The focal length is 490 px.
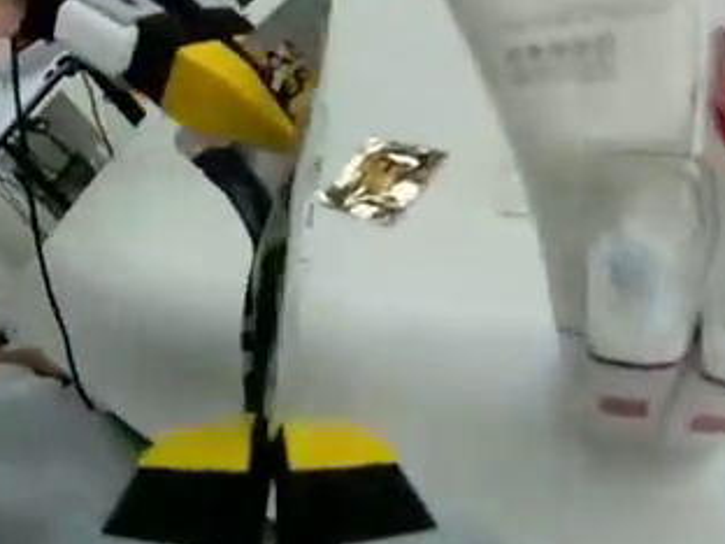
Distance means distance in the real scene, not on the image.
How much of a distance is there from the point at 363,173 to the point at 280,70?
6.28 inches

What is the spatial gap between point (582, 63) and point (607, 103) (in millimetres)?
10

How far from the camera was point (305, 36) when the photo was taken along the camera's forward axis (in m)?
0.14

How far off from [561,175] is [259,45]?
0.11m

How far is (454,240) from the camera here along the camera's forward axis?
0.25 meters

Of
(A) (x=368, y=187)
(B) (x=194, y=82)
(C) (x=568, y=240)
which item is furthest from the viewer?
(A) (x=368, y=187)

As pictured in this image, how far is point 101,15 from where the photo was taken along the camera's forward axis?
0.430ft

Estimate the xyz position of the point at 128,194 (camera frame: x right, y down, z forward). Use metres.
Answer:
(-0.231, -0.074, 0.441)

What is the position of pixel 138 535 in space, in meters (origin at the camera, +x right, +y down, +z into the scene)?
(-0.031, 0.042, 0.061)

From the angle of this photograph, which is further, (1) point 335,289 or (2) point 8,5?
(1) point 335,289

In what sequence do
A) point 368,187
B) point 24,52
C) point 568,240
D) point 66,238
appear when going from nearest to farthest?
point 568,240 < point 368,187 < point 66,238 < point 24,52

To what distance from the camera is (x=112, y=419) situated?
0.28 m

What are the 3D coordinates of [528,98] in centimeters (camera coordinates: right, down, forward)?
(3.6, -3.4, 9.3)

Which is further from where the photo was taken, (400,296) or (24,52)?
(24,52)

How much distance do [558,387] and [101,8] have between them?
0.22m

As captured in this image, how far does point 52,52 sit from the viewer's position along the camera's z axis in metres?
0.48

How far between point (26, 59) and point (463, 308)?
0.66m

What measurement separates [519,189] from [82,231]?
414 millimetres

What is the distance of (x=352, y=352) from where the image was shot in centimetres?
23.6

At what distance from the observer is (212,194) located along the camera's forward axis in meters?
0.37

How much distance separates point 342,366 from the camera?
0.23 metres

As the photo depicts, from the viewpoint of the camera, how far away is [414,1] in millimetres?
436

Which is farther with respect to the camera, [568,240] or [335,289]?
[335,289]
